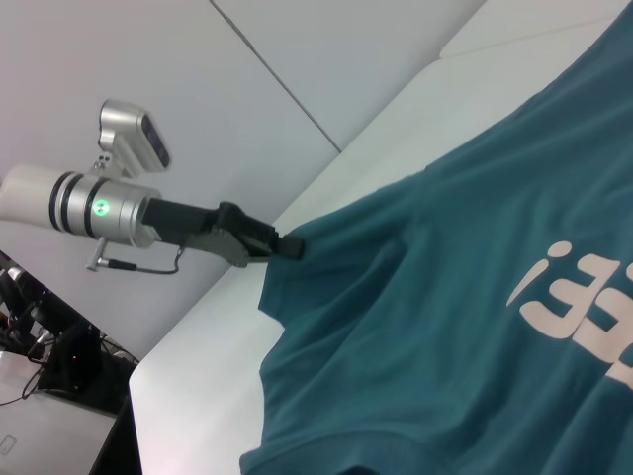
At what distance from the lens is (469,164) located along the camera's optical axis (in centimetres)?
48.8

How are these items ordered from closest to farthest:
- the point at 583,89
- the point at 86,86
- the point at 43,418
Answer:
the point at 583,89 → the point at 86,86 → the point at 43,418

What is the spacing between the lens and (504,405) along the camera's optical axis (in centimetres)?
30.1

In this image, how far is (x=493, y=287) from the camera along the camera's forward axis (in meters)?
0.37

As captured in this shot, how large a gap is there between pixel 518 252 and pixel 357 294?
0.15m

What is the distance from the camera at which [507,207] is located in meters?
0.42

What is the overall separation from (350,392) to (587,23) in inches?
17.49

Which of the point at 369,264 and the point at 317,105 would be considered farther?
the point at 317,105

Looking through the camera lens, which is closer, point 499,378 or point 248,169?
point 499,378

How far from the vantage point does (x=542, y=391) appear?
0.950ft

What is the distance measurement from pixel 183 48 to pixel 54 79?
0.16m

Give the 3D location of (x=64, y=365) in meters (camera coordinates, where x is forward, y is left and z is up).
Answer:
(1.699, 0.722, -0.352)

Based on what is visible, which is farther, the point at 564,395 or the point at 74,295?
the point at 74,295

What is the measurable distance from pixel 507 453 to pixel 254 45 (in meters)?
0.67

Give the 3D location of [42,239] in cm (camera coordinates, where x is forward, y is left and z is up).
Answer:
(74.8, 34.6, 0.0)

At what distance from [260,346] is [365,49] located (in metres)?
0.49

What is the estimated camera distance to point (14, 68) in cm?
71.2

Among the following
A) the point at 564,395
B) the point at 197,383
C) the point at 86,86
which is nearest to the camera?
the point at 564,395

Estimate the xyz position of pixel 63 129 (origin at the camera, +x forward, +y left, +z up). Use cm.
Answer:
(74.2, 31.7, 13.7)

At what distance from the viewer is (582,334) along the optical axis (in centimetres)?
30.0

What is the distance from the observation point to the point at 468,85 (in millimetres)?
697

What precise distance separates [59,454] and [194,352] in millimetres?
1120

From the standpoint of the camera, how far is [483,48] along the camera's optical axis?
75.2 cm
